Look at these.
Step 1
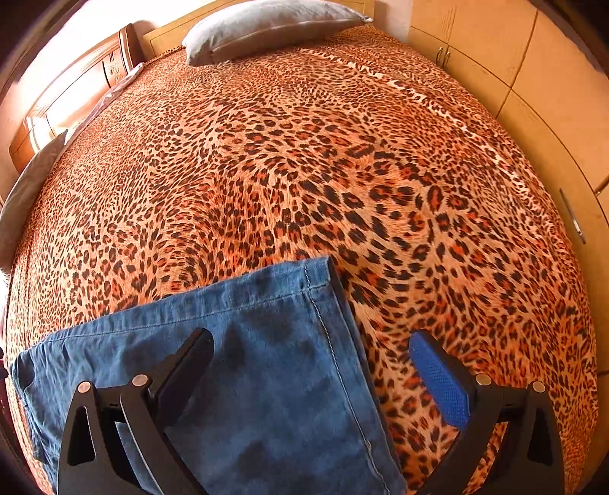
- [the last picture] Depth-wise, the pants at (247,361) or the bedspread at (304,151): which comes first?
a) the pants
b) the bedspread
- a)
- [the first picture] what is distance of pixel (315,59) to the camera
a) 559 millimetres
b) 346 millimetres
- b)
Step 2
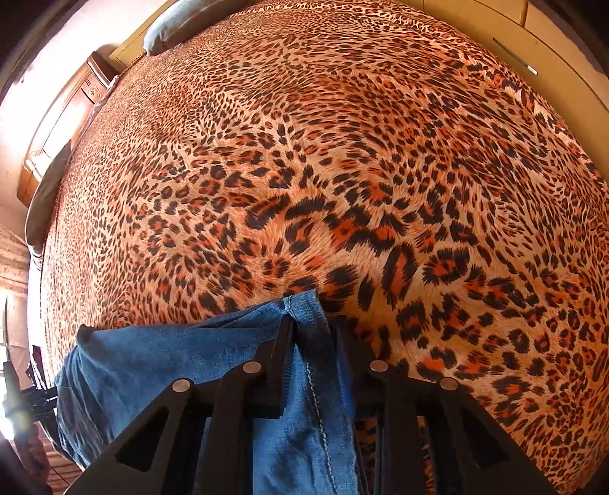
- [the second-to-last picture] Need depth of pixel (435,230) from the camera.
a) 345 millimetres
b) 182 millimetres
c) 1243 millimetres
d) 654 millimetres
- b)
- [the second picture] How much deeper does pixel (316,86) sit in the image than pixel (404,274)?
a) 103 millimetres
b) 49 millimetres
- b)
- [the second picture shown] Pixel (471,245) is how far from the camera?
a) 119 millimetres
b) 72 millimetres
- a)
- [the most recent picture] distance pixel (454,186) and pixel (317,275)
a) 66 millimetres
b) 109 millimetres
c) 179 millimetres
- b)
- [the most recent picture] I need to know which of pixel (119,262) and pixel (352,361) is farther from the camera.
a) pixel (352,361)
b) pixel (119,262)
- b)
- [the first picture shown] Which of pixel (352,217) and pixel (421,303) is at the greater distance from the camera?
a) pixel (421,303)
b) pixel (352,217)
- b)
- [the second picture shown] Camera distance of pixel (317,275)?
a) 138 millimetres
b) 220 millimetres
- a)
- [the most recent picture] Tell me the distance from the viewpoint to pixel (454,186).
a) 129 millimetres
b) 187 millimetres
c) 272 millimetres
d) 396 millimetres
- a)
